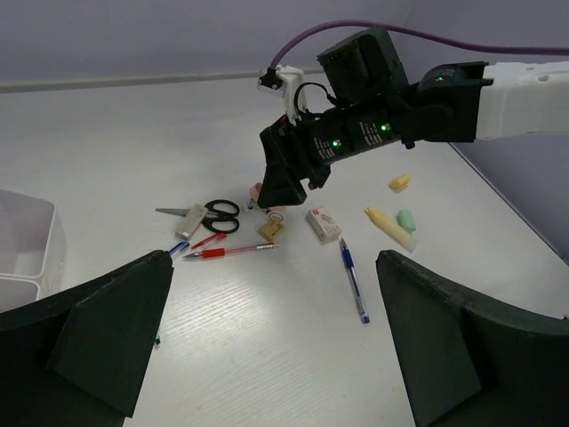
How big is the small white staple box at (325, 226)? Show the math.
True size ~ 5.8 cm
Opposite edges: (313, 209), (334, 240)
Size in the image = sqrt((334 - 313)**2 + (240 - 209)**2) = 37 px
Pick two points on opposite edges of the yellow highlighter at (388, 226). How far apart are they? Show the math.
True size ~ 10.3 cm
Opposite edges: (366, 207), (414, 247)
Size in the image = sqrt((414 - 366)**2 + (247 - 207)**2) = 62 px
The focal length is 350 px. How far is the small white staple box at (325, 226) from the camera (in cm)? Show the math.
Depth = focal length * true size / size in the image = 350 * 5.8 / 37 = 54.9 cm
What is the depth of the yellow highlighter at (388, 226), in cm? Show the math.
Depth = focal length * true size / size in the image = 350 * 10.3 / 62 = 58.1 cm
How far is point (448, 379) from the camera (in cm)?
8.6
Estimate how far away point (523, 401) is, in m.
0.062
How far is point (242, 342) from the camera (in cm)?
40.9
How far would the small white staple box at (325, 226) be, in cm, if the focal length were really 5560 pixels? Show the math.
Depth = focal length * true size / size in the image = 5560 * 5.8 / 37 = 871.6 cm
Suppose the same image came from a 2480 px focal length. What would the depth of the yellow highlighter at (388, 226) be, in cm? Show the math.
Depth = focal length * true size / size in the image = 2480 * 10.3 / 62 = 412.0 cm
